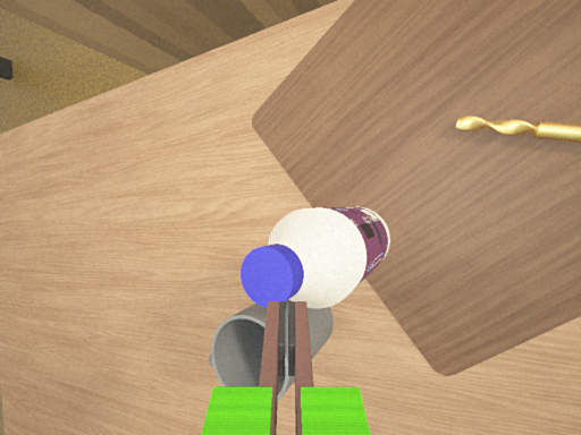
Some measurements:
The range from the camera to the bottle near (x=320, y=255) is 6.6 inches.
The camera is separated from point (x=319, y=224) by 7.1 inches.
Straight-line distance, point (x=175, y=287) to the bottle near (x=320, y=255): 13.2 inches.
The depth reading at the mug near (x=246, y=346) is 12.0 inches.
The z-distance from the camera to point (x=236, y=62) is 14.7 inches.
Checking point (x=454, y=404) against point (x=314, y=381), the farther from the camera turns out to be point (x=314, y=381).
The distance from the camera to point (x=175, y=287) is 17.1 inches.
